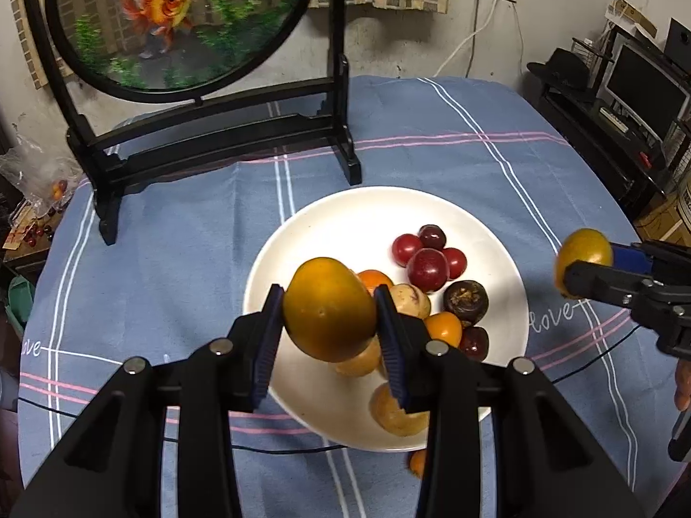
Question: Hey, how wide's the yellow-orange fruit seen at <328, 310> (centimeters)? Round it. Just the number.
Answer: 4

Question: If you measured from the camera, would the yellow-orange fruit seen at <328, 310> or the white plate seen at <314, 223> be closer?
Answer: yellow-orange fruit

